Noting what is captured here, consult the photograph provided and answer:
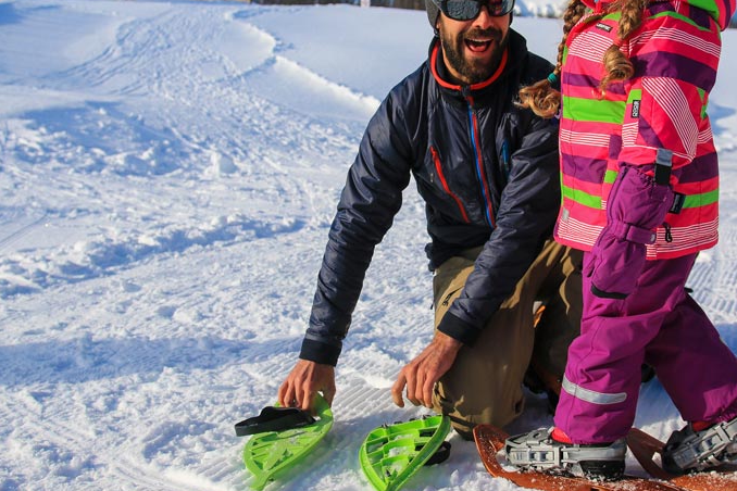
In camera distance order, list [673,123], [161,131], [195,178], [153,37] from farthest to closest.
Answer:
[153,37] → [161,131] → [195,178] → [673,123]

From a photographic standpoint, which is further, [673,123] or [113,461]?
[113,461]

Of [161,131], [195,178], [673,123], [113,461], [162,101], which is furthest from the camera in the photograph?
[162,101]

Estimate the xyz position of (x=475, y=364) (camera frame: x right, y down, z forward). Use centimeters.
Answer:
(35, 38, 245)

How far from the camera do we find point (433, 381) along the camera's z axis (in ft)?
7.65

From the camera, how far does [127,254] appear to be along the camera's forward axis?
15.5ft

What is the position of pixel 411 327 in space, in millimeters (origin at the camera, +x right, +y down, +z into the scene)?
(198, 372, 3477)

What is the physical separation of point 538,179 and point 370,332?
129 centimetres

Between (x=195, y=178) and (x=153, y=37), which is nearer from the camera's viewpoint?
(x=195, y=178)

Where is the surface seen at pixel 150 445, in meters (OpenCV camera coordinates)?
(-0.67, 0.62, 2.44)

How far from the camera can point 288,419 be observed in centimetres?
248

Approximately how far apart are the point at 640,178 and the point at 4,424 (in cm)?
214

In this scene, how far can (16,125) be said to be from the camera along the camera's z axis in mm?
7704

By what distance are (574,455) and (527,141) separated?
98 centimetres

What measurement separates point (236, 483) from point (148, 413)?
0.60 metres

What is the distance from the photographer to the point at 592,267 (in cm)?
199

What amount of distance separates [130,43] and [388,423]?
49.8 feet

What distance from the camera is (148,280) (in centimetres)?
424

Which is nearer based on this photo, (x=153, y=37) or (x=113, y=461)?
(x=113, y=461)

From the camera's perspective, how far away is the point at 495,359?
2434 millimetres

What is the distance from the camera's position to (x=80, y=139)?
7.64m

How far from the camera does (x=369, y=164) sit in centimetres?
261

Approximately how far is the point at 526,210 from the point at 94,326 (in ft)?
6.98
